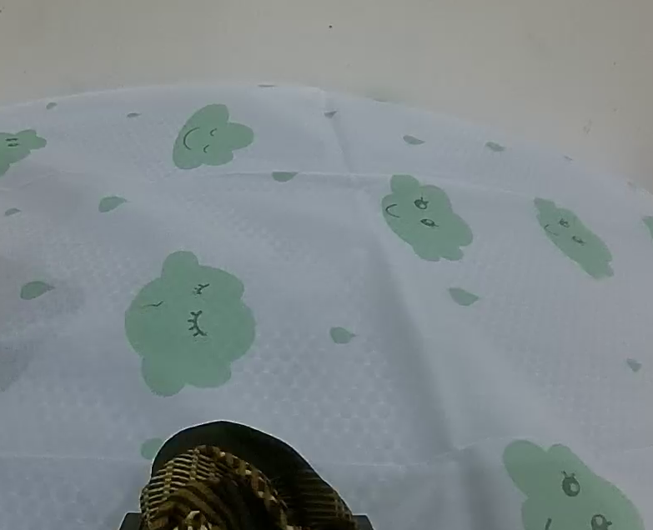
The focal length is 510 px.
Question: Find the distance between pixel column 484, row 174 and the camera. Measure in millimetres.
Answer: 288 mm

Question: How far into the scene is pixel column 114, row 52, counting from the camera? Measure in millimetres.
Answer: 305 mm

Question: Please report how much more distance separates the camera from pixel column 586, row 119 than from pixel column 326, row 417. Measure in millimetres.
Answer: 207 mm

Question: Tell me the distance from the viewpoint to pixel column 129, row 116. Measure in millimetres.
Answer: 298 mm

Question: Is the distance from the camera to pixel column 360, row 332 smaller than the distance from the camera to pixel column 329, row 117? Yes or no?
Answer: yes

